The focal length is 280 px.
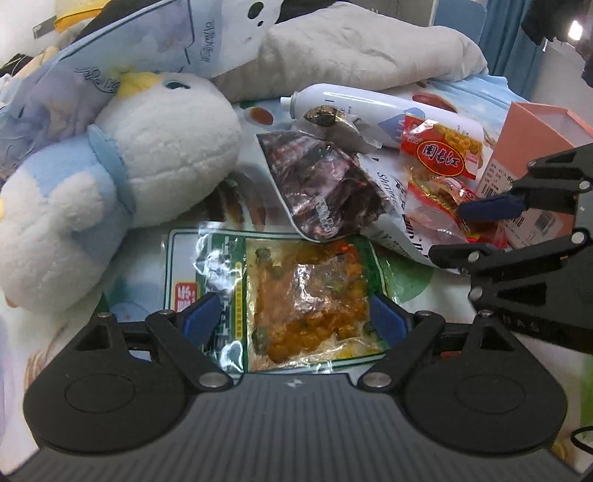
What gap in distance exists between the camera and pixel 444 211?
190 millimetres

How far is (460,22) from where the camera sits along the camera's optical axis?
109.6cm

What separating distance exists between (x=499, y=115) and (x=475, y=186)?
357mm

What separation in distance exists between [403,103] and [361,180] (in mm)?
144

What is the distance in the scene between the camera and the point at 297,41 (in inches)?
12.21

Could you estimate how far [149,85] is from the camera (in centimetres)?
15.1

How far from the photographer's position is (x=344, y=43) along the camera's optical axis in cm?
39.4

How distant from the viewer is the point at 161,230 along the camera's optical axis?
0.643 ft

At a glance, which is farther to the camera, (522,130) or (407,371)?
(522,130)

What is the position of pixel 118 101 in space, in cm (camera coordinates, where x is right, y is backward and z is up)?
(-12.1, -14.5, 8.9)

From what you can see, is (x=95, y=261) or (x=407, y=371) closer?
(x=407, y=371)

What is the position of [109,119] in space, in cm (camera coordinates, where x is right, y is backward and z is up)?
(-12.2, -14.0, 7.4)

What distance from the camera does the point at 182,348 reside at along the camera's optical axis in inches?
2.78

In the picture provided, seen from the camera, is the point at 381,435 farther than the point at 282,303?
No

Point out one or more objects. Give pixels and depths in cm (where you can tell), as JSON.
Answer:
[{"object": "grey blanket", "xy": [371, 45], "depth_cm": 38.9}, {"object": "big plush penguin", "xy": [122, 178], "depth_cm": 13.7}, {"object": "printed bed sheet", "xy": [256, 111], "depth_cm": 32.8}, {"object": "pink cardboard box", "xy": [534, 141]}, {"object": "white spray bottle", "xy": [356, 108], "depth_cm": 25.3}, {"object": "dark crinkled foil packet", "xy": [326, 193], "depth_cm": 17.9}]

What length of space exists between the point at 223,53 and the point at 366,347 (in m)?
0.262

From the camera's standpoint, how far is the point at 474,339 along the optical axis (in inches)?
2.67

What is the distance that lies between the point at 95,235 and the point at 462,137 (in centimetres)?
32.4
